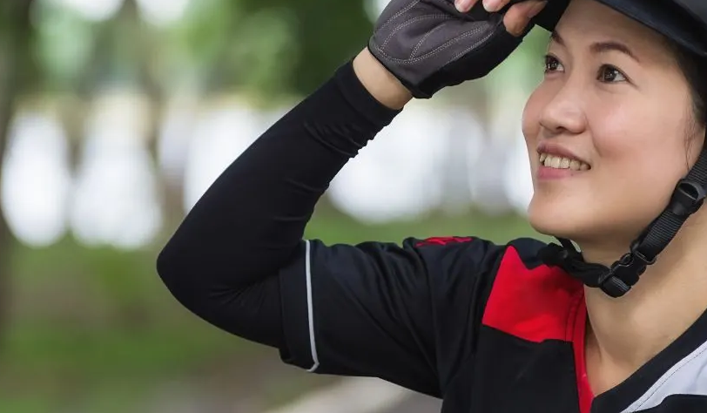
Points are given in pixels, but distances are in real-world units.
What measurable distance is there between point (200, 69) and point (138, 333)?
31876 mm

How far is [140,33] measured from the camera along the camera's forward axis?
2408cm

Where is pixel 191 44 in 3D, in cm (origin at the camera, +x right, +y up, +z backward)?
(-413, 414, -3937)

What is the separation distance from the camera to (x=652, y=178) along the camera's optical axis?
2.69 meters

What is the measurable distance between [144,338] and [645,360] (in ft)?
37.5

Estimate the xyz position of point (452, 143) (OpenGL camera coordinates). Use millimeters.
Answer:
(2381, 1521, -36892)

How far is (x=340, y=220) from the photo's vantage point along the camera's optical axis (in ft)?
86.8

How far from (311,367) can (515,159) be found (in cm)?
3635

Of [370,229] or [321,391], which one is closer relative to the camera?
[321,391]

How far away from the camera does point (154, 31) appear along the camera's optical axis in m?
27.8

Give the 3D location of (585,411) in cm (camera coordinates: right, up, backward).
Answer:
(40, -36, -266)

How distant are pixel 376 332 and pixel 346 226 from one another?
2246 cm

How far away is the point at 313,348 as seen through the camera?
301 cm

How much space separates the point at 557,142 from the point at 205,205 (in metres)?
0.72

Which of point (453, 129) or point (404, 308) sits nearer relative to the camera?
point (404, 308)

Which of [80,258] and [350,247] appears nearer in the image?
[350,247]

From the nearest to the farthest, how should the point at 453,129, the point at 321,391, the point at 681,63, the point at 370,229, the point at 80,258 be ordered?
1. the point at 681,63
2. the point at 321,391
3. the point at 80,258
4. the point at 370,229
5. the point at 453,129

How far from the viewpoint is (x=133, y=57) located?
83.5 feet

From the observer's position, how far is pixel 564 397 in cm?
269

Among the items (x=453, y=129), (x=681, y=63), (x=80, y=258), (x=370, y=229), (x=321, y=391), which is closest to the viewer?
(x=681, y=63)

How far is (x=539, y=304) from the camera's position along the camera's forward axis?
2894 millimetres

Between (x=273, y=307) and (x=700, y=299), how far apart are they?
2.69 feet

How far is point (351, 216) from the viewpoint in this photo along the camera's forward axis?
89.7 feet
